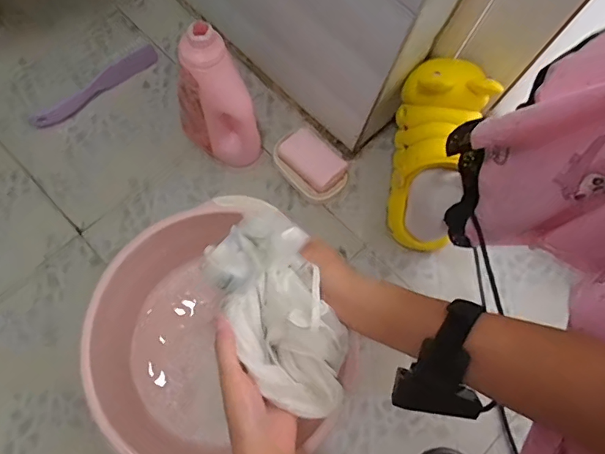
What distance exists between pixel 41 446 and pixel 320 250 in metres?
0.45

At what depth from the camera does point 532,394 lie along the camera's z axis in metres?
0.36

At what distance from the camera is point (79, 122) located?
728 millimetres

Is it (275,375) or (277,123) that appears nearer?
(275,375)

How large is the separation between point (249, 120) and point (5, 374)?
0.47 metres

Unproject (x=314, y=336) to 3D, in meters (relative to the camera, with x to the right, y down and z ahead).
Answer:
(0.010, 0.097, 0.418)

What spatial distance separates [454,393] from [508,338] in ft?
0.26

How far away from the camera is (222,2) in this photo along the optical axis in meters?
0.74

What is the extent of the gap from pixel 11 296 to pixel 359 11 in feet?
1.94

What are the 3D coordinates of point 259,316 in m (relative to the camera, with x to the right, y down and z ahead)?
(-0.040, 0.084, 0.438)

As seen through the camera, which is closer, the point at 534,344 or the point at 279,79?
the point at 534,344

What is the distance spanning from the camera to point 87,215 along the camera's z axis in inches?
26.80

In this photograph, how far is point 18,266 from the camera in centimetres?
65.0

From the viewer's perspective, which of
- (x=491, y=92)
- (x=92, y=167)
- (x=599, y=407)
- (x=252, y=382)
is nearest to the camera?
(x=599, y=407)

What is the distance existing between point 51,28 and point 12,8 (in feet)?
0.27

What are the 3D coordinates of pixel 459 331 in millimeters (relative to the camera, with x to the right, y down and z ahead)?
(130, 87, 403)

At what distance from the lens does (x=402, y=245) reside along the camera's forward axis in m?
0.70

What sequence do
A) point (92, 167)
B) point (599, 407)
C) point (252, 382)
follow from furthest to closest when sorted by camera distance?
point (92, 167) > point (252, 382) > point (599, 407)

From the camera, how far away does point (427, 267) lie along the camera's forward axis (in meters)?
0.71

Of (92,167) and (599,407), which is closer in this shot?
(599,407)

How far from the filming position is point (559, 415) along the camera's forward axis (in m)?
0.35

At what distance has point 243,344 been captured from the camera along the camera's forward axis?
42.0 centimetres

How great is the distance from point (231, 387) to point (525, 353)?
23.1cm
